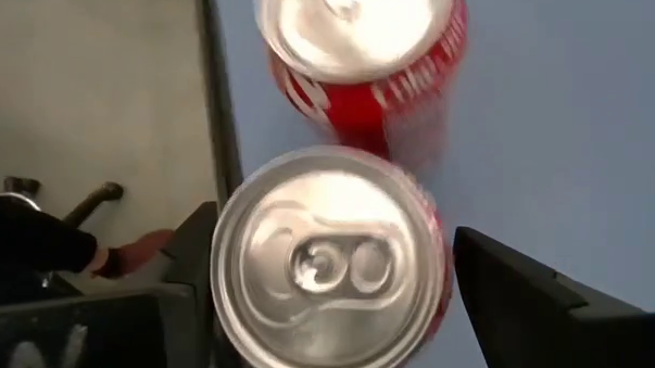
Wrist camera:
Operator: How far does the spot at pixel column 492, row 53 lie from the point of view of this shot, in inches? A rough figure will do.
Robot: Roughly 8 inches.
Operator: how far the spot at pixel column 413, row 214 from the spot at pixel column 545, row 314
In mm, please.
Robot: Just about 34 millimetres.
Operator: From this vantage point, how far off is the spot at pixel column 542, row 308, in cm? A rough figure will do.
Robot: Somewhere near 7 centimetres.
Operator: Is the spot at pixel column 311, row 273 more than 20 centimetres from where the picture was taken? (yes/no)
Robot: no
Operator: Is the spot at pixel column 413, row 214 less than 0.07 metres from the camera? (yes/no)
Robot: no
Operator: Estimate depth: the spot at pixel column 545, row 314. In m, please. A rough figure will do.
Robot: I'd estimate 0.07 metres.
